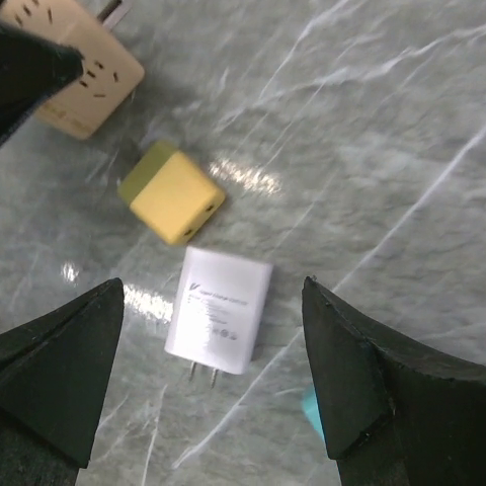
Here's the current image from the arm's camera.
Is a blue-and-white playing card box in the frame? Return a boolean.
False
Find the yellow block and give the pixel.
(173, 194)
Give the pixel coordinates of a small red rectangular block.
Small red rectangular block not found
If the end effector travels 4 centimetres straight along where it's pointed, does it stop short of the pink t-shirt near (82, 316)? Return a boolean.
Not in this picture
